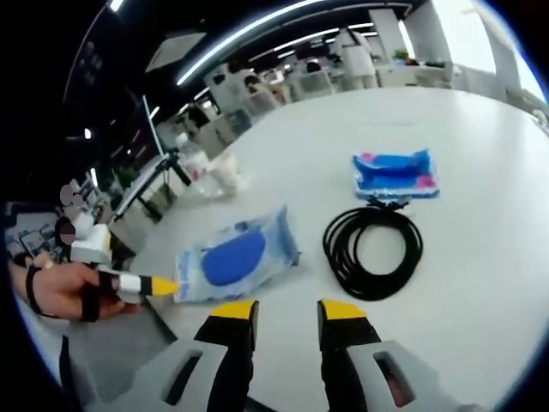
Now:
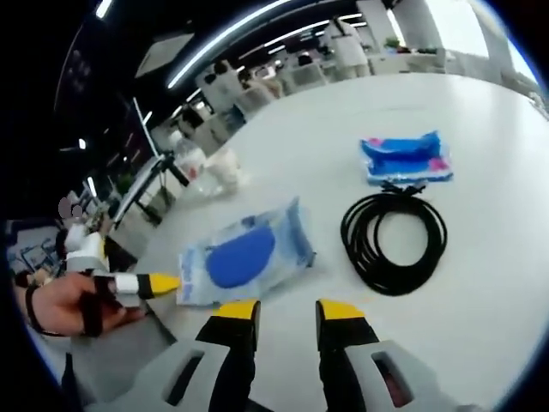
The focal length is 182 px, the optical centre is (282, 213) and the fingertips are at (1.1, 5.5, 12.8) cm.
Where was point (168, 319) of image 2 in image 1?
[165, 312]
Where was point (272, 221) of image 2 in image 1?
[263, 227]
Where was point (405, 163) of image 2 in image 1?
[394, 179]
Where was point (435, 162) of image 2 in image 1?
[423, 179]
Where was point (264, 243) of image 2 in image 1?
[255, 245]
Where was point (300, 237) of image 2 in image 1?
[288, 240]
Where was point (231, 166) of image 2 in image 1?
[231, 172]
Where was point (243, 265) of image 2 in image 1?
[235, 265]
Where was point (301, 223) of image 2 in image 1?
[289, 228]
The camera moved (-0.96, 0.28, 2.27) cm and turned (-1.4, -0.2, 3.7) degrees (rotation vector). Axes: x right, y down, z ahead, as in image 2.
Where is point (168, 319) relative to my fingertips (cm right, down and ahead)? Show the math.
Same point in image 1: (165, 312)
Lens distortion: too large to triangulate
Estimated depth ≈ 21.2 cm
Right of the camera ≈ -18.4 cm
Down from the camera ≈ 17.0 cm
From the fingertips = (right, down, depth) − fingertips = (-18.4, 17.0, 21.2) − (1.1, 5.5, 12.8) = (-19.5, 11.5, 8.4) cm
Is that point where the fingertips would close? no
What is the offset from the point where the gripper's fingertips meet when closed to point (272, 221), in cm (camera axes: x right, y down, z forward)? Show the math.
Same point in image 1: (263, 227)
Lens distortion: small
With the camera's turn undone = (263, 227) rotated by (1.4, 0.2, -3.7) degrees = (264, 224)
Parallax in x = 264 − 272 = -8 px, too small to triangulate
Estimated depth ≈ 23.8 cm
Right of the camera = (x − centre x) × depth / focal length = (272 − 282) × 23.8 / 182 = -1.3 cm
Down from the camera = (y − centre y) × depth / focal length = (221 − 213) × 23.8 / 182 = 1.0 cm
From the fingertips = (right, down, depth) − fingertips = (-1.3, 1.0, 23.8) − (1.1, 5.5, 12.8) = (-2.4, -4.5, 11.0) cm
Is that point where the fingertips would close? no
